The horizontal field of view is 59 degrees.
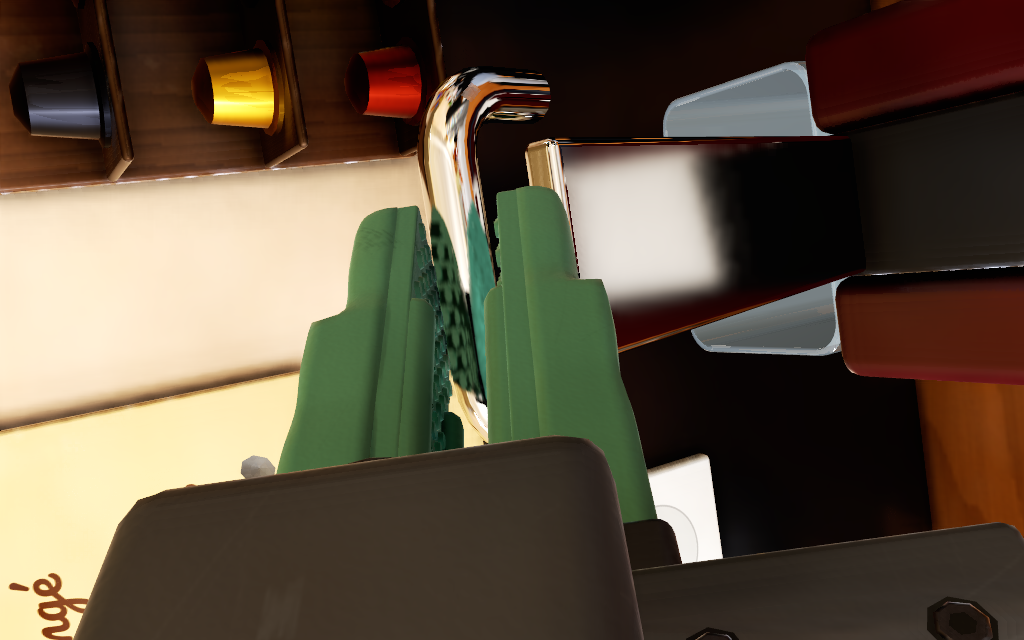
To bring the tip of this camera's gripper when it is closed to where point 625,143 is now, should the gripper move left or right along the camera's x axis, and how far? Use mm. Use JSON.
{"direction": "right", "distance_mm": 30}

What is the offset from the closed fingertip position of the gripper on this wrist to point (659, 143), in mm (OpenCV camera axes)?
(39, -29, 41)

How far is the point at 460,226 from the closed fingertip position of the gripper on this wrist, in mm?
11

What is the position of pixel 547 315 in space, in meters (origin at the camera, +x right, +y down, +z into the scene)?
(0.005, -0.001, 0.118)

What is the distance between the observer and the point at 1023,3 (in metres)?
0.242

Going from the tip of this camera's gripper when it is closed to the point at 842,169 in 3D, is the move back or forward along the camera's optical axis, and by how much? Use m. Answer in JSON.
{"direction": "forward", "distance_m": 0.124}

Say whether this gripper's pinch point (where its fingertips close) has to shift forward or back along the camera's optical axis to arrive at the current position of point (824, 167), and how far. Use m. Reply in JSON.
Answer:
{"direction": "forward", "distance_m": 0.113}

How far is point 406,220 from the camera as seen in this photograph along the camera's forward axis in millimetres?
146

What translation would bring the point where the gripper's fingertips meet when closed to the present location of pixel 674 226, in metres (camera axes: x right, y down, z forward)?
(0.043, -0.011, 0.043)

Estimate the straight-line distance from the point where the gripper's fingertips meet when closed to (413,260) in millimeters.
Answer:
23

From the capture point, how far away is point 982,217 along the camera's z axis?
262 mm

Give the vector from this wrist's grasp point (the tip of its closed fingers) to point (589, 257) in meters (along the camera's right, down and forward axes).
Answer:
(0.022, -0.003, 0.018)

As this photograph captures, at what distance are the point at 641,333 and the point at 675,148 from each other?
45mm

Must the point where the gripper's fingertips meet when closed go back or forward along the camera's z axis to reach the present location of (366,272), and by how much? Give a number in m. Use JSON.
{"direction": "back", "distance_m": 0.024}

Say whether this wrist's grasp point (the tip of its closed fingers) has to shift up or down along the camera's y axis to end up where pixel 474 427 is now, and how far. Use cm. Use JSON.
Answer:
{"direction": "down", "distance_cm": 2.8}

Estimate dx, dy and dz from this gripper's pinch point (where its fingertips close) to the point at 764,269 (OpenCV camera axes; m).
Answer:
(0.072, -0.004, 0.077)

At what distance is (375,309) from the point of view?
12.5 centimetres

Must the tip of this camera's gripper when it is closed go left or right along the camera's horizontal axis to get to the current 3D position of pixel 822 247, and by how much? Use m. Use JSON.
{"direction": "right", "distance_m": 0.097}

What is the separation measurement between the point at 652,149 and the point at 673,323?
38mm

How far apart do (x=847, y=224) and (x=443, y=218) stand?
0.176m
